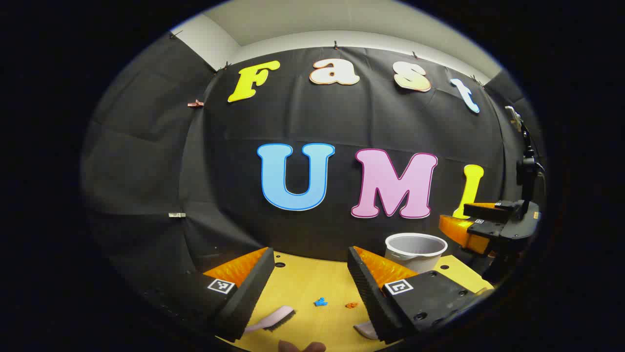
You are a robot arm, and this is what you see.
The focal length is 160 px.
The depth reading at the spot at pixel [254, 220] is sixty-nine centimetres.
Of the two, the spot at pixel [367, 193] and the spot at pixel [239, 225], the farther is the spot at pixel [239, 225].
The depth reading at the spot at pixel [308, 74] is sixty centimetres.
